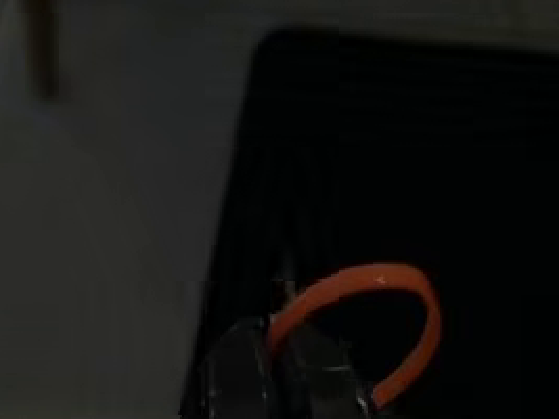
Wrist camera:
<question>Roughly how far is the spot at (x=160, y=99) from the spot at (x=183, y=350) in the actual scene, in centimeters? Just the number.</question>
<answer>27.5</answer>
<question>How far does the camera sit from the spot at (x=28, y=149), in centimeters? Just the number.</question>
<answer>89.2</answer>
<question>Calculate the distance from the spot at (x=114, y=210) to the spot at (x=114, y=74). Use centimeters. Just the number.</question>
<answer>16.1</answer>
<question>Could you estimate how far the spot at (x=181, y=336) is from the camera, in centimeters? Just the number.</question>
<answer>80.1</answer>
<question>Compare the spot at (x=114, y=74) with the spot at (x=183, y=350): which one is closer to the camera?</question>
<answer>spot at (x=183, y=350)</answer>
